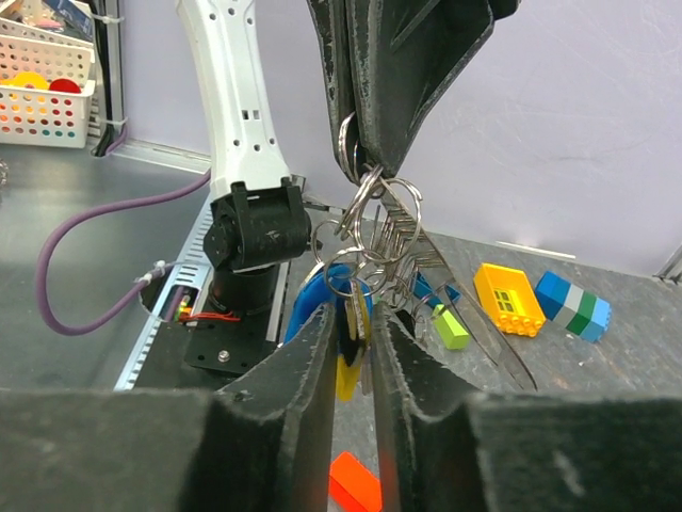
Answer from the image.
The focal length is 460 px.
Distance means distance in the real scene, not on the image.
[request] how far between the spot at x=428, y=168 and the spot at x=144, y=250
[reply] 17.5 in
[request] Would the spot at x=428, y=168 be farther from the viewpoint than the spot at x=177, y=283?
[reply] yes
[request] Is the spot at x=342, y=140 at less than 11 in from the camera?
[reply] yes
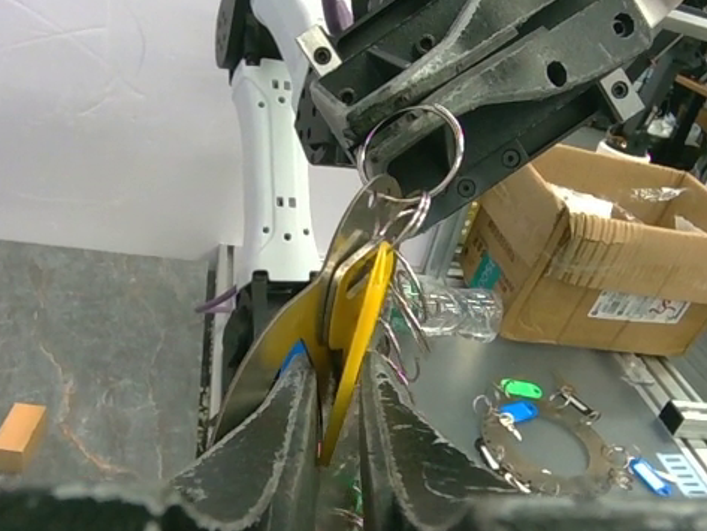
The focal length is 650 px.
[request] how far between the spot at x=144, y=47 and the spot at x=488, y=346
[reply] 20.4 in
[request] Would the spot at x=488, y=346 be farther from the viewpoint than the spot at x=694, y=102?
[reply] no
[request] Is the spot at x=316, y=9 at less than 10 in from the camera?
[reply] no
